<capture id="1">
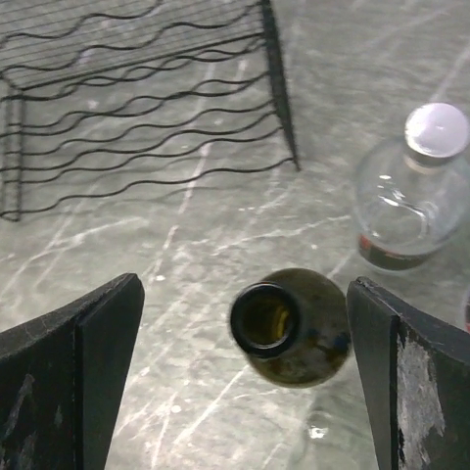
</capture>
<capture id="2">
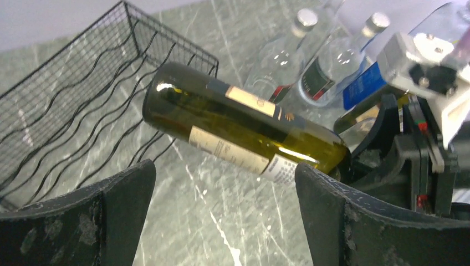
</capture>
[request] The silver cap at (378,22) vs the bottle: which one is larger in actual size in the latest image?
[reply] bottle
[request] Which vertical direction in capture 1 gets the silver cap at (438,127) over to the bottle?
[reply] down
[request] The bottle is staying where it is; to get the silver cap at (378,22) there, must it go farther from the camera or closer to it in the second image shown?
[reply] closer
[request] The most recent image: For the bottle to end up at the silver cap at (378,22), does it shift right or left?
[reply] right
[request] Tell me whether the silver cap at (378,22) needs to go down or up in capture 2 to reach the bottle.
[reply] down
